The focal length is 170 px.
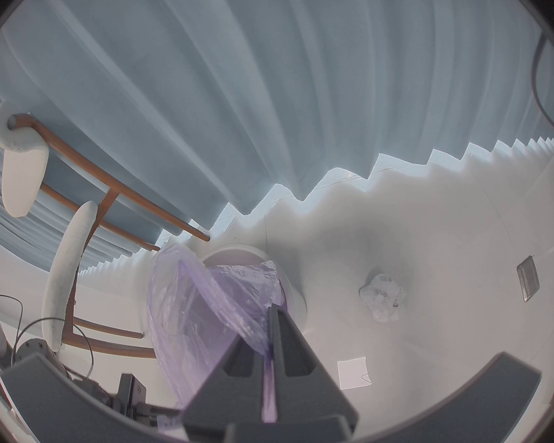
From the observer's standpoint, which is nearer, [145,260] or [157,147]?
[157,147]

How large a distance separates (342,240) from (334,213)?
0.311ft

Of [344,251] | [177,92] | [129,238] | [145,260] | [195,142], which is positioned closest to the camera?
[177,92]

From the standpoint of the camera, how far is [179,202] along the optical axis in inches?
19.33

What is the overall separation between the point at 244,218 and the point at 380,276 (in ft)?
1.583

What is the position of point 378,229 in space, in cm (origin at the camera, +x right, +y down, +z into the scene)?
(28.9, 2.2, 43.9)

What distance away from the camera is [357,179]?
538 millimetres

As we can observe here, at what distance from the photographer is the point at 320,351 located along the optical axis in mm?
345

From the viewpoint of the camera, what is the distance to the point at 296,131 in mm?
363

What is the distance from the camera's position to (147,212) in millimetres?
447

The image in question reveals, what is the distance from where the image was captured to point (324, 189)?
568 millimetres

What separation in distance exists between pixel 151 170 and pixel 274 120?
1.172 feet

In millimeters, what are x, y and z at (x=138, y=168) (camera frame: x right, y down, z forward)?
(-372, -146, 362)

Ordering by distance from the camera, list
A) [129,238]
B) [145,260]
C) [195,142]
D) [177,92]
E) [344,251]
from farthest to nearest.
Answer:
1. [145,260]
2. [129,238]
3. [344,251]
4. [195,142]
5. [177,92]

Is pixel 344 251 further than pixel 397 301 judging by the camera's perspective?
Yes

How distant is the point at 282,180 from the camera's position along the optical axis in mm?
550

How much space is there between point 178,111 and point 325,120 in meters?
0.356

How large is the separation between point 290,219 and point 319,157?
0.713ft

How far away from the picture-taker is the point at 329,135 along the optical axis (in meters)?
0.443

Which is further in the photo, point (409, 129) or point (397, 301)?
point (409, 129)

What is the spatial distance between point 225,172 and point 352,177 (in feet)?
1.371

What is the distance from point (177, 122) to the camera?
0.293 metres

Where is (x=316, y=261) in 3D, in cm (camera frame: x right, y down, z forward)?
(11.3, 11.3, 46.5)
